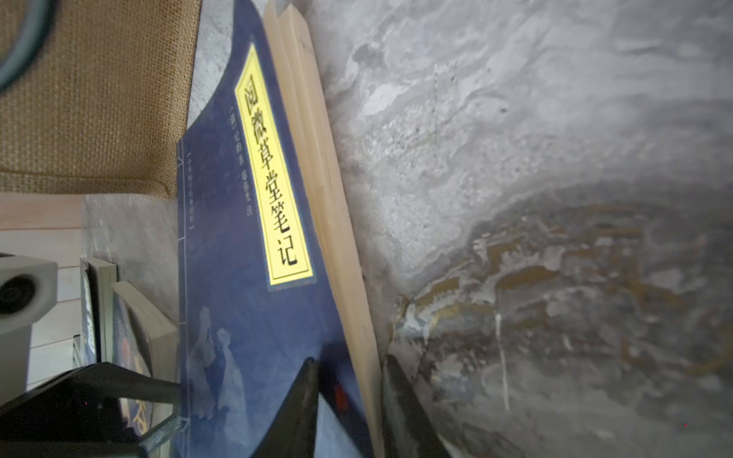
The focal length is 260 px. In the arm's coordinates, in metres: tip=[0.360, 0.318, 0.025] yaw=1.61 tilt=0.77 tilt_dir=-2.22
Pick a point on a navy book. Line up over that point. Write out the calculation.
Navy book: at (260, 320)
Where the gripper would land: (354, 372)
Gap right in the image ≈ -0.049 m
Gap up in the image ≈ 0.009 m
Image right, in the arm's axes = (cos(yaw), sin(yaw)) = (cos(1.61), sin(1.61)) = (-0.039, 0.999)
Image up, in the arm's axes = (-sin(yaw), cos(yaw)) = (-0.999, -0.039)
Move = gap right × image right + gap up × image up = -0.049 × (-0.039, 0.999) + 0.009 × (-0.999, -0.039) = (-0.007, -0.049) m
New position = tip + move = (0.360, 0.318) + (-0.007, -0.049) = (0.353, 0.269) m
Length of the move = √((-0.007)² + (-0.049)²) = 0.049 m
Lined up before moving (within 0.02 m)? 0.049 ≥ 0.02, so no
